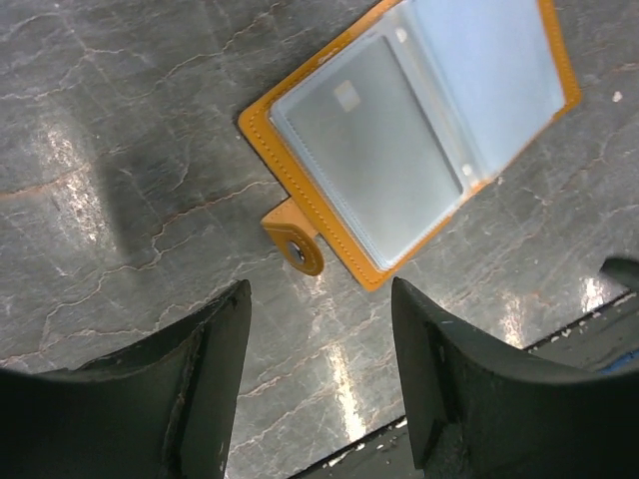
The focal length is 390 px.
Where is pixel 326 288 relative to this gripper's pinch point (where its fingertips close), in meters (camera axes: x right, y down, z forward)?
(0.003, 0.004, 0.041)

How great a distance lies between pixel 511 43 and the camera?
185mm

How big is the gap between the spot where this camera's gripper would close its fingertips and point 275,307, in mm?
41

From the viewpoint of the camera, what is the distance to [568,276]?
264 millimetres

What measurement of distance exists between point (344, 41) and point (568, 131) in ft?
0.499

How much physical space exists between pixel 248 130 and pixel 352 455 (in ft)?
0.626

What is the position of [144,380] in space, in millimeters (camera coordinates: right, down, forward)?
(-29, 22, 61)

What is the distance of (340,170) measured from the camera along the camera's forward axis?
167 mm

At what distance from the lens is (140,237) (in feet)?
0.493

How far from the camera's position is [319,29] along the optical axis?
0.155 metres

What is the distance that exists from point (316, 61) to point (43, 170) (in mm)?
106

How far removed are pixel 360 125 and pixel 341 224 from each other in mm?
44

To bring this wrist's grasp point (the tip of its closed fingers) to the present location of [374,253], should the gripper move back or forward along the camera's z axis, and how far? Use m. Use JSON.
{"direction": "forward", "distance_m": 0.038}

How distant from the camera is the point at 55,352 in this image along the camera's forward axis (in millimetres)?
149

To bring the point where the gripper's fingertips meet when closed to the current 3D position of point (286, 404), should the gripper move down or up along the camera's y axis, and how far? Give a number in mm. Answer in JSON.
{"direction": "down", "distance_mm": 64}

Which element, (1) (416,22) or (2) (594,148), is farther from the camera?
(2) (594,148)

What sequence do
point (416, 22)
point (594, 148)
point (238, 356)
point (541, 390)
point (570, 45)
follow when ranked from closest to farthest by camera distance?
point (541, 390) → point (238, 356) → point (416, 22) → point (570, 45) → point (594, 148)

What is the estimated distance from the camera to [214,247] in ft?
0.534

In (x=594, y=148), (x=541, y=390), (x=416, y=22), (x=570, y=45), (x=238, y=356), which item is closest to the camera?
(x=541, y=390)

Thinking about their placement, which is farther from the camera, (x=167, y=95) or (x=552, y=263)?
(x=552, y=263)

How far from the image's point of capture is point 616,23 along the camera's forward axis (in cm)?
21.8

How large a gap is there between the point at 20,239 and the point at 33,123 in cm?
4.1

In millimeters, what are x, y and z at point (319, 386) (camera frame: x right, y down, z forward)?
(-3, 77, 205)

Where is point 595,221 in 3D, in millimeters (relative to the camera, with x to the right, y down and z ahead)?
(181, -13, 260)

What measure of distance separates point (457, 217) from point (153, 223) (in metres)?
0.151

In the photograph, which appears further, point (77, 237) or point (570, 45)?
point (570, 45)

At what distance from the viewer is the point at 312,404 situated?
206 mm
